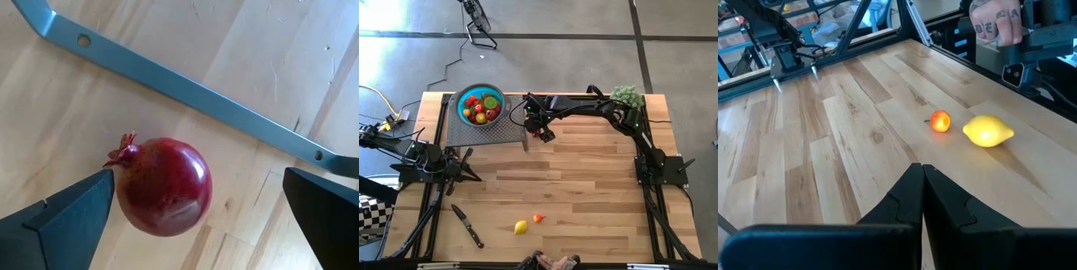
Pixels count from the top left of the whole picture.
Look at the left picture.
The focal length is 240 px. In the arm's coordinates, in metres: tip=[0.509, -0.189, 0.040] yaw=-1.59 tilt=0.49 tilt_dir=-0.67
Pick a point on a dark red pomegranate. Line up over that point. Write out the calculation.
Dark red pomegranate: pixel (164, 187)
Where the gripper would land: (203, 176)
Offset right in the picture ≈ -0.018 m
Offset up in the picture ≈ -0.003 m
Picture right, in the arm's axes = (cos(yaw), sin(yaw)) = (cos(-1.59), sin(-1.59)) = (-0.019, -1.000)
Picture up, in the arm's axes = (-sin(yaw), cos(yaw)) = (1.000, -0.019)
Move = offset right × picture right + offset up × picture up = -0.018 × (-0.019, -1.000) + (-0.003) × (1.000, -0.019) = (-0.003, 0.018) m
Goal = tip + move = (0.509, -0.189) + (-0.003, 0.018) = (0.506, -0.171) m
Length of the move = √((-0.003)² + 0.018²) = 0.018 m
Already lined up (within 0.02 m)? 0.018 < 0.02, so yes
